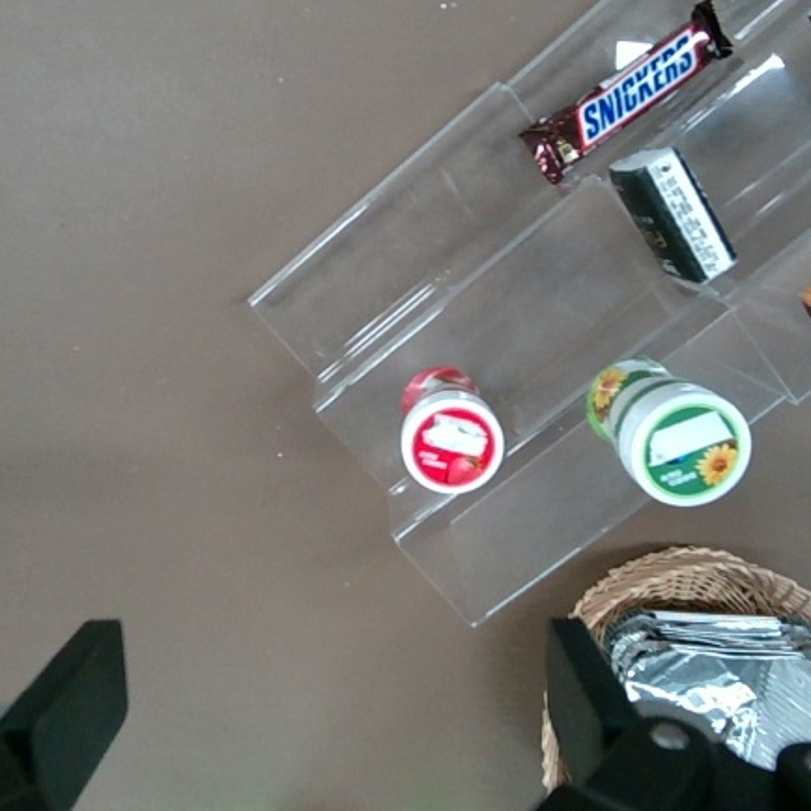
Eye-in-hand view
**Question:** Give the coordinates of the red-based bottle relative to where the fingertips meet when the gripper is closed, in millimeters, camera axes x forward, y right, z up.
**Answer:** (230, 43, 23)

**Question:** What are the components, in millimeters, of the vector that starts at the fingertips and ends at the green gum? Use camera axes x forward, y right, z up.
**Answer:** (165, 139, 27)

